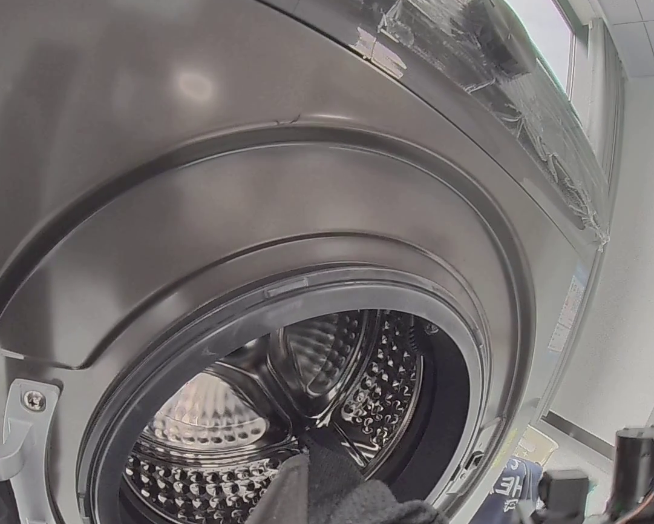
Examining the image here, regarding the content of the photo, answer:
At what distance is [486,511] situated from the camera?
46.1 centimetres

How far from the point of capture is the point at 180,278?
0.131 metres

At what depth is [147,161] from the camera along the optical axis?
11.2 cm

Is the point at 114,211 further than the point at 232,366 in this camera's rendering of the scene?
No

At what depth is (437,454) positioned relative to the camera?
271 mm

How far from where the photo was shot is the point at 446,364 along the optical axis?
252 millimetres

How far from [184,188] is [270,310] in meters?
0.068

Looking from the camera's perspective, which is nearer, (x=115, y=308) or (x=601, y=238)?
(x=115, y=308)

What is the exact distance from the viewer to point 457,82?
6.58 inches

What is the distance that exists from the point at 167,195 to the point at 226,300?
53 mm

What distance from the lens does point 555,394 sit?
177.3cm

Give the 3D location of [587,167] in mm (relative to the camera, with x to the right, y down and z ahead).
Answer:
(269, -103, 269)

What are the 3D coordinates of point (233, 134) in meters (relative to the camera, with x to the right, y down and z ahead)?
(-0.038, -0.054, 0.125)

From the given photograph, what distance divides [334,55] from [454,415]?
29.8 centimetres

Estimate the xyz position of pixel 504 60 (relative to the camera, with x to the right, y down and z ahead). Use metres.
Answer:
(0.109, -0.126, 0.164)

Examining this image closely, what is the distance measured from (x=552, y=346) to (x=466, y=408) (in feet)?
0.523

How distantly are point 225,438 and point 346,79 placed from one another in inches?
20.35

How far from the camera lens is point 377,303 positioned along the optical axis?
0.578 ft

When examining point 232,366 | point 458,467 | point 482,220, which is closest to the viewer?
point 482,220

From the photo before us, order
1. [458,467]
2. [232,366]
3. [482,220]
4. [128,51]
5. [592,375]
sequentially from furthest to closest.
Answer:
1. [592,375]
2. [232,366]
3. [458,467]
4. [482,220]
5. [128,51]

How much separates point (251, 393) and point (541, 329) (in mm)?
414

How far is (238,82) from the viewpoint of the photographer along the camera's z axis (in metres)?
0.120
